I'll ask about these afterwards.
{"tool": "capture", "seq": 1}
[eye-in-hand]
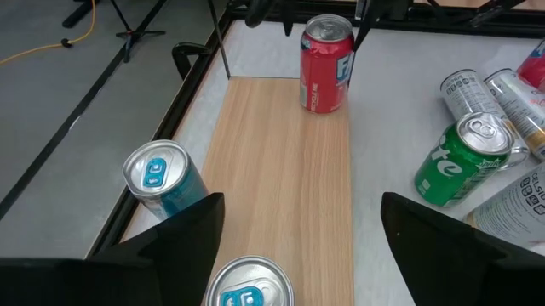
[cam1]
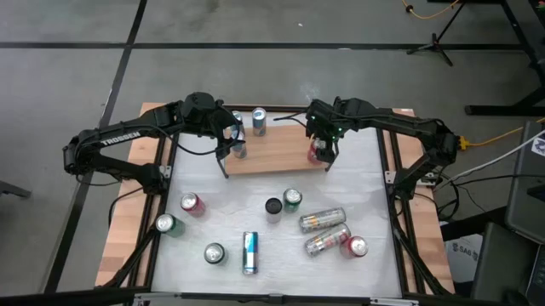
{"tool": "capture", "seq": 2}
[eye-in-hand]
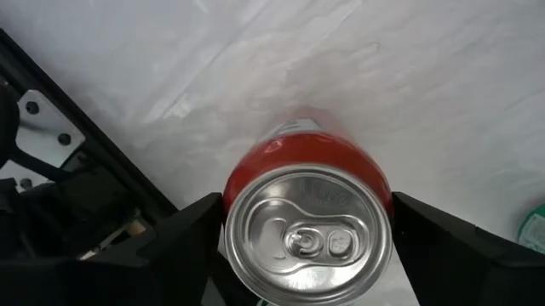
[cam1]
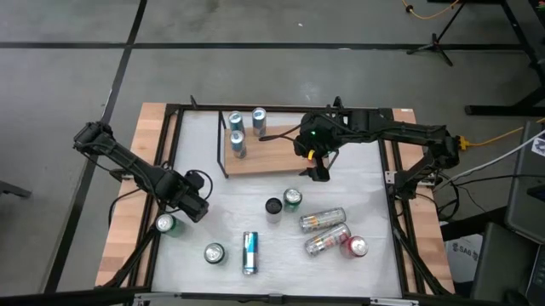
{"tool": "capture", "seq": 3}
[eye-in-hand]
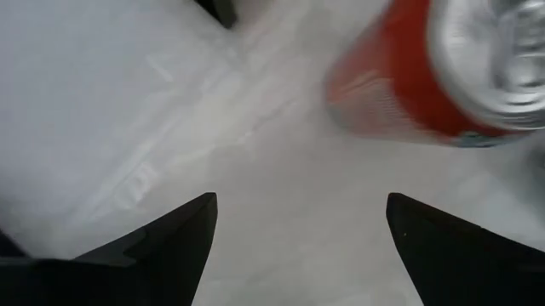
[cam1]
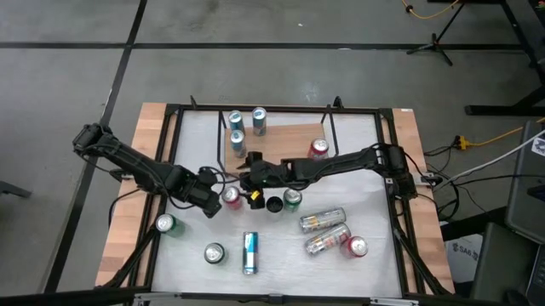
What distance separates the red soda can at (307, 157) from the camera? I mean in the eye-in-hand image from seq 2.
84 millimeters
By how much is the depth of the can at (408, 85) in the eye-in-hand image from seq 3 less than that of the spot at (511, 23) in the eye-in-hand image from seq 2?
75 millimeters
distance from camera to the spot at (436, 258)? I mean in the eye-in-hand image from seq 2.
75 millimeters
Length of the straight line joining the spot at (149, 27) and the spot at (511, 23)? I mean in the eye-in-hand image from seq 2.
228 millimeters
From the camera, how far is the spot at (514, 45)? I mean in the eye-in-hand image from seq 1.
532 millimeters
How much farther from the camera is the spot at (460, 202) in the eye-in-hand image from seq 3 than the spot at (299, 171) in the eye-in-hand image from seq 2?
122 millimeters
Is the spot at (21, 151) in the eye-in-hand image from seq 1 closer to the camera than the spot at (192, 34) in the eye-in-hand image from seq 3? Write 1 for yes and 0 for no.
0
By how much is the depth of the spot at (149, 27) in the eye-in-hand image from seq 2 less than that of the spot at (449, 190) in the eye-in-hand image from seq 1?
141 millimeters
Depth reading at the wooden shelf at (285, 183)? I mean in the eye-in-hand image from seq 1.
353 millimeters
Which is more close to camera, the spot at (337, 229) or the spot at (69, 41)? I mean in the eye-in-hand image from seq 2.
The spot at (337, 229)
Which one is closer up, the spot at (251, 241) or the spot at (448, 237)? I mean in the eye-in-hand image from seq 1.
The spot at (448, 237)
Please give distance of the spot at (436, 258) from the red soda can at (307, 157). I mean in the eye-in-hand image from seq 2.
45 millimeters
